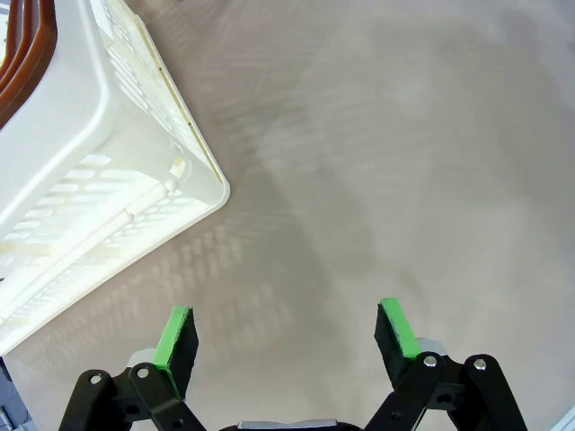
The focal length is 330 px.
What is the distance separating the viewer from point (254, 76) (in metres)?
0.270

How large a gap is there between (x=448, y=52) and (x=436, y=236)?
17.6 cm

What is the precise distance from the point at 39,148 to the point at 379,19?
0.302 meters

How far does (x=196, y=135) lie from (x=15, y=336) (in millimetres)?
297

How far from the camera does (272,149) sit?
26.0 centimetres

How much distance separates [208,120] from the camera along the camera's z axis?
0.270 meters

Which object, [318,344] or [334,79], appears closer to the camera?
[318,344]

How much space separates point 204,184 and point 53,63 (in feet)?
0.485

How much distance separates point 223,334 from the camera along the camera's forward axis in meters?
0.249

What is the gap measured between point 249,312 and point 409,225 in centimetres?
14.2

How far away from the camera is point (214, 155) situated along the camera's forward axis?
266 millimetres

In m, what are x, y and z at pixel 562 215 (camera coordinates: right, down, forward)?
(0.255, -0.005, 0.223)

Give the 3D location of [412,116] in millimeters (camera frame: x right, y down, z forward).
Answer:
(106, -88, 250)

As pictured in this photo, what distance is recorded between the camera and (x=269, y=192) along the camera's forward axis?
257 millimetres

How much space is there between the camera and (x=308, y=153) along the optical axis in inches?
10.11

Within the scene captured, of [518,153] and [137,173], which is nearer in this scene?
[137,173]

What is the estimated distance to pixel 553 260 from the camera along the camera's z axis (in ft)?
0.724

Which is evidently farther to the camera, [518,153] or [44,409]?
[44,409]

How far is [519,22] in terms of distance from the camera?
0.809 feet

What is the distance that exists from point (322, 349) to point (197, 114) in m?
0.224

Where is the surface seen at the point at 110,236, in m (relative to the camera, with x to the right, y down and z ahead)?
(-0.106, 0.009, 0.177)

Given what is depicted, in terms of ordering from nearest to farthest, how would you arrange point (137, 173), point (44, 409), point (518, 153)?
point (137, 173) < point (518, 153) < point (44, 409)

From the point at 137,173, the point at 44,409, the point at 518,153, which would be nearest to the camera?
the point at 137,173
